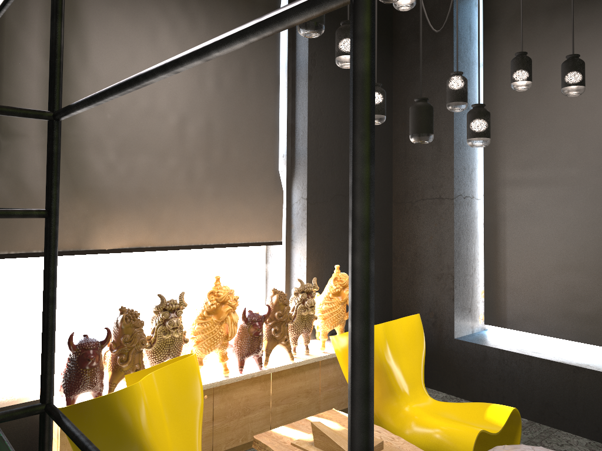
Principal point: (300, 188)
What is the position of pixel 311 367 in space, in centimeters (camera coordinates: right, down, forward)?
(8, 131, 380)

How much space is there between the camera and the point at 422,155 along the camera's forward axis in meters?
4.80

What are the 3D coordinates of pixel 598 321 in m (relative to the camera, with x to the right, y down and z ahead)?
(2.30, 1.04, 4.02)

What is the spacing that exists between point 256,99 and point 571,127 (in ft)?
8.46

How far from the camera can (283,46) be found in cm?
456

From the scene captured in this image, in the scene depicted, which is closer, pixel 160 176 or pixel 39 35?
pixel 39 35

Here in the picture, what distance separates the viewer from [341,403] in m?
3.98

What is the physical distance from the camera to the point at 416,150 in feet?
15.9

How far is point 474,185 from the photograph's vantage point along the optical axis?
4.76 m

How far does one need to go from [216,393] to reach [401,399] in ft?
3.81

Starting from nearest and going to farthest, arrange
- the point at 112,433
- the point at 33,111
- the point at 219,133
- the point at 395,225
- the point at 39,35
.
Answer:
the point at 33,111
the point at 112,433
the point at 39,35
the point at 219,133
the point at 395,225

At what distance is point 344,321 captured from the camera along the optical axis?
3974 mm

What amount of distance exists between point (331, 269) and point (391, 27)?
244 cm

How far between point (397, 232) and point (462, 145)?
102cm

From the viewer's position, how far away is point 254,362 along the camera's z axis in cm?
365

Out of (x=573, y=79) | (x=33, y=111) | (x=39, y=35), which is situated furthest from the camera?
(x=39, y=35)

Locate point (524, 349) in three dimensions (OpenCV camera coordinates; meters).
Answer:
(1.79, 1.29, 4.17)

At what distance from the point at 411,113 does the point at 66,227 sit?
2.25 m

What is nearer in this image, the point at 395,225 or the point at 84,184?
the point at 84,184

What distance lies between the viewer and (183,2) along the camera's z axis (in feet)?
12.7

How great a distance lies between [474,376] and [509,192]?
1.60 meters

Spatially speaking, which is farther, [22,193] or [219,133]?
[219,133]

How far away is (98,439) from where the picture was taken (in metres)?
2.07
